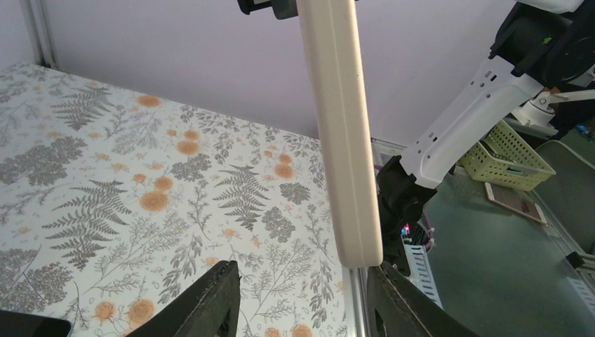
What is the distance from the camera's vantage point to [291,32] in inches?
25.87

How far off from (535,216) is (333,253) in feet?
1.973

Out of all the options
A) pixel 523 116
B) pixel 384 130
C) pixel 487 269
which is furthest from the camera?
pixel 523 116

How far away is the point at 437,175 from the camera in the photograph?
45.5 centimetres

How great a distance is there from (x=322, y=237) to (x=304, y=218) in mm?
47

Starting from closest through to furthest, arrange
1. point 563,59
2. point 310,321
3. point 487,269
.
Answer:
1. point 563,59
2. point 310,321
3. point 487,269

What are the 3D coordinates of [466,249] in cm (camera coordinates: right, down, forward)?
(33.9, 16.5, 61.0)

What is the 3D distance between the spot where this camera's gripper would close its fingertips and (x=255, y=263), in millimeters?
383

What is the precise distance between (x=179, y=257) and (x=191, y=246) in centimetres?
2.3

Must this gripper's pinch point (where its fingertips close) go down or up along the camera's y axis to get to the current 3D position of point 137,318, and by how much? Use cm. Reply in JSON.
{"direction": "down", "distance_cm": 14.5}

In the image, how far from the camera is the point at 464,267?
0.571 meters

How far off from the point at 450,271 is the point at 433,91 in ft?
1.383

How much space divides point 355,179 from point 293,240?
0.449 metres

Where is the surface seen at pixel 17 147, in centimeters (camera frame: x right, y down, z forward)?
(-45.2, -3.3, 48.4)

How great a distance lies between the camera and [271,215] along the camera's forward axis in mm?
533

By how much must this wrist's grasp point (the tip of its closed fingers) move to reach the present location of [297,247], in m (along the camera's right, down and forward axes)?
(-0.003, 0.097, 0.405)

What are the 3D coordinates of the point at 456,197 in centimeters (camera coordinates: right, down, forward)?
(38.5, 7.3, 73.8)

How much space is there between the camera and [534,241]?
0.697 meters

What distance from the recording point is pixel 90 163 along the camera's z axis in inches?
19.71

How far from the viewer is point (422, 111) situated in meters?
0.776

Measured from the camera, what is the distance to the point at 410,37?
65.7cm

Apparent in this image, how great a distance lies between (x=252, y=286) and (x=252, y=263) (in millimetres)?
35

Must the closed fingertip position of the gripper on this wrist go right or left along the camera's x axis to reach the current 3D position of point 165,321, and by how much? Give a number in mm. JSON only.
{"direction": "left", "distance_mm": 27}

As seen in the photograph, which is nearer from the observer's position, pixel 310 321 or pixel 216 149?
pixel 310 321

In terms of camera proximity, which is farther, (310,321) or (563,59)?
(310,321)

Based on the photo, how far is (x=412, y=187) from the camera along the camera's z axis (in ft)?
1.524

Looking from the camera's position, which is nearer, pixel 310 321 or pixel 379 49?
pixel 310 321
